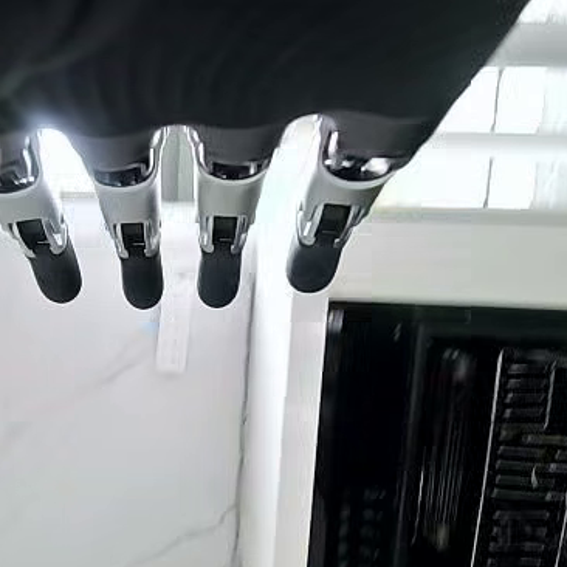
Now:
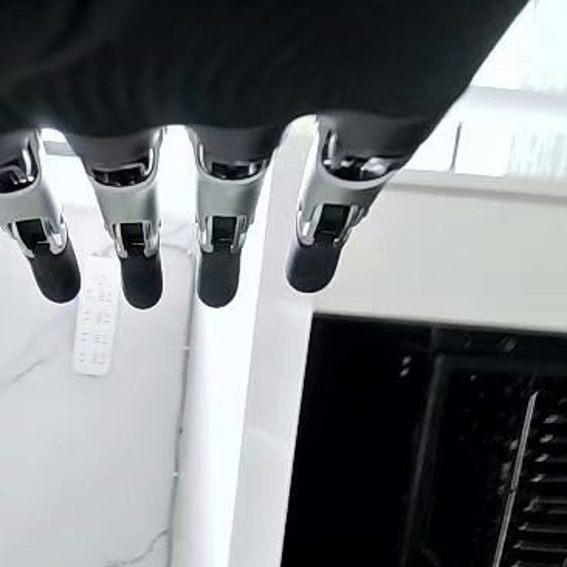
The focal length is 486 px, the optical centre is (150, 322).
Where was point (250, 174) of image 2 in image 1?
on the gripper
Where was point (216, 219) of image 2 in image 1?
on the gripper
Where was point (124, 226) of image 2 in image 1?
on the gripper
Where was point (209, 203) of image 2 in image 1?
on the gripper
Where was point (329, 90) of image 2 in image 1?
on the gripper
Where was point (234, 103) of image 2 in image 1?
on the gripper
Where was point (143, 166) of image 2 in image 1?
on the gripper
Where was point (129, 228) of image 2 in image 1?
on the gripper
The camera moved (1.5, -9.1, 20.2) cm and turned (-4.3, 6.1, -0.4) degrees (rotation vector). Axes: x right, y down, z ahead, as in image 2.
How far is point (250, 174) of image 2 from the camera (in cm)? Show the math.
Match in image 1: it moves with the camera, so can't triangulate
Estimated depth ≈ 10.4 cm
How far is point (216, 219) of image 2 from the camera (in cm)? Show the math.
Match in image 1: it moves with the camera, so can't triangulate
Estimated depth ≈ 12.8 cm
